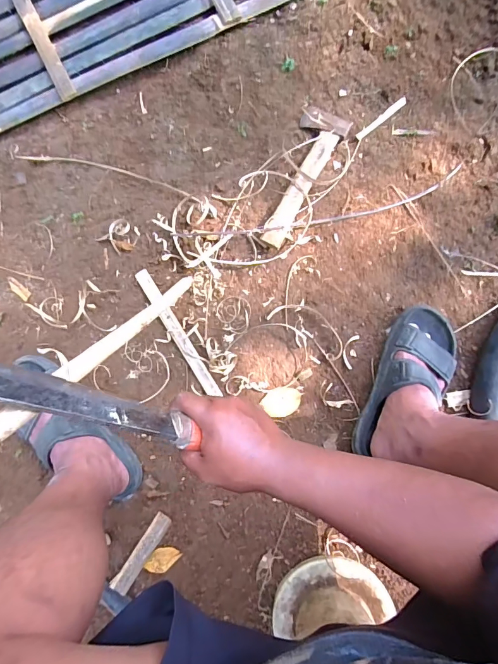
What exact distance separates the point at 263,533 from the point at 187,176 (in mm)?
657

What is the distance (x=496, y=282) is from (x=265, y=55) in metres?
0.602

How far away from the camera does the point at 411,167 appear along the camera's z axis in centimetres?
70.6

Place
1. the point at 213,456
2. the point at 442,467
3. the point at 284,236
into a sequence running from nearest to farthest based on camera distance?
the point at 213,456 < the point at 442,467 < the point at 284,236

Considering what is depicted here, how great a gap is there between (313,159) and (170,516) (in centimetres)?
68.1

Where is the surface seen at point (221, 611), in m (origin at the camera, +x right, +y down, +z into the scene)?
(-0.046, 0.468, 0.645)

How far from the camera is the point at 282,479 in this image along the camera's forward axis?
35.6cm

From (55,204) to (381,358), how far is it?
655mm

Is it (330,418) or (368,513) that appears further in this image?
(330,418)

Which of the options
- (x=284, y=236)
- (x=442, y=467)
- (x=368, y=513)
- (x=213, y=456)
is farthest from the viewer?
(x=284, y=236)

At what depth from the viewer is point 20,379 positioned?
29.6 cm

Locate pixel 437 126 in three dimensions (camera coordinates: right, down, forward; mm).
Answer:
(348, -381, 713)

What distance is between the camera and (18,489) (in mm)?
682

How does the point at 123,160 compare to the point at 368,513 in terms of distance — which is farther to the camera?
the point at 123,160

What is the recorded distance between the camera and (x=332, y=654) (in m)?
0.262

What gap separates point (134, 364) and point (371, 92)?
670 mm

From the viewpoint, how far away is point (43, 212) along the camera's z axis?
71.6cm

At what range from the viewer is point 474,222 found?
696mm

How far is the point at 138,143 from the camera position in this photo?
72.8 cm

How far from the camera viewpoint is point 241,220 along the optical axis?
70.1 centimetres

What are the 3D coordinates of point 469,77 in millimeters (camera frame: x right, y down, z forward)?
(409, -472, 714)

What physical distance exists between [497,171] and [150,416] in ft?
2.435

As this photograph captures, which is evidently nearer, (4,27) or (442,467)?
(442,467)
